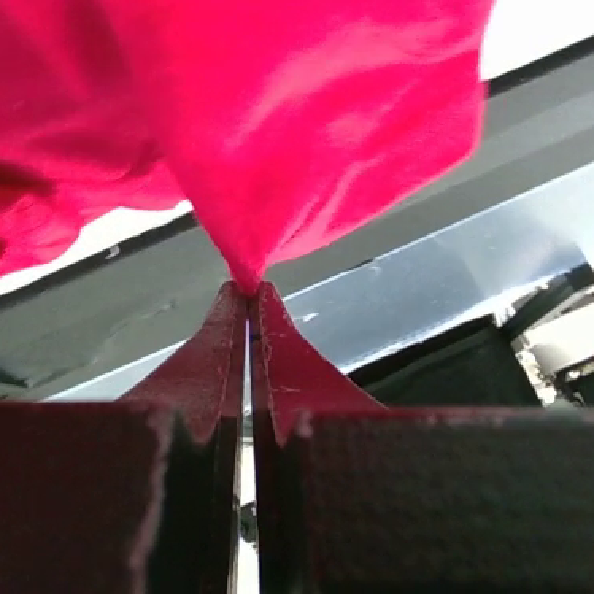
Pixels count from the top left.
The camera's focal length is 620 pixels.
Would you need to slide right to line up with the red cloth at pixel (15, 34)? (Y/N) N
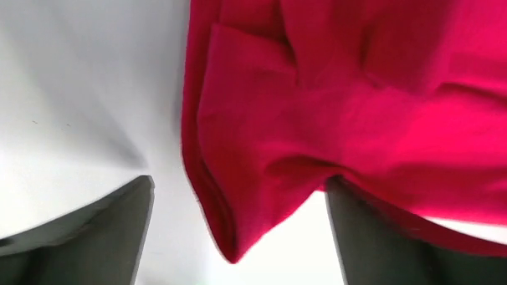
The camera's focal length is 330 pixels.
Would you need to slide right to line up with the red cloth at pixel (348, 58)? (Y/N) Y
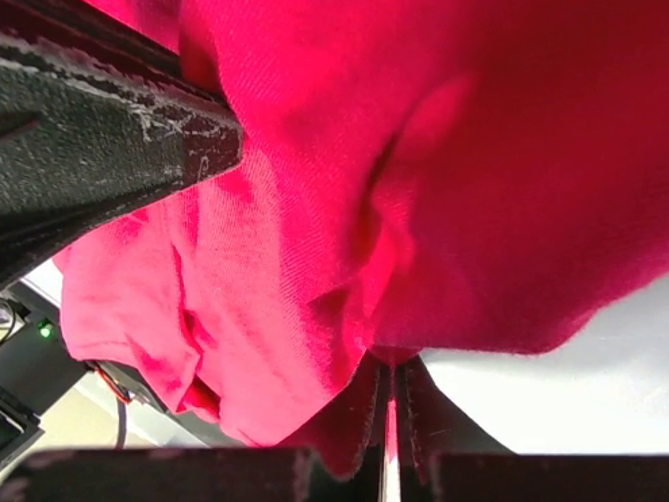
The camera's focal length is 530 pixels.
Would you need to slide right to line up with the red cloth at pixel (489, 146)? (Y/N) Y
